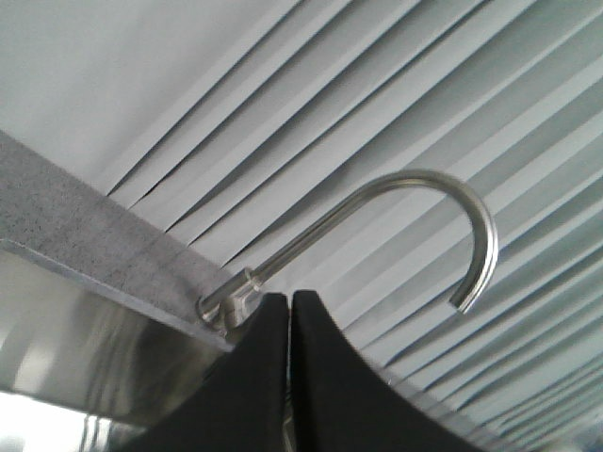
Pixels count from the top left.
Q1. Given the counter located at <65, 207> and the spot at <593, 163>, return the one closer to the camera. Return JSON.
A1. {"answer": "counter located at <65, 207>"}

Q2. What distance separates the blinds located at <187, 86> from the camera? Answer in centimeters. Return JSON.
A2. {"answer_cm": 59.7}

Q3. The counter located at <65, 207> is how far from the spot at <377, 388>? Answer in centimeters. Return JSON.
A3. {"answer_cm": 56.8}

Q4. Which one is closer to the lens, the spot at <373, 153> or the spot at <79, 293>, in this image? Return JSON.
A4. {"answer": "spot at <79, 293>"}

Q5. What's the camera's distance to the spot at <26, 266>? Answer in centimeters. Return JSON.
A5. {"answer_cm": 47.9}

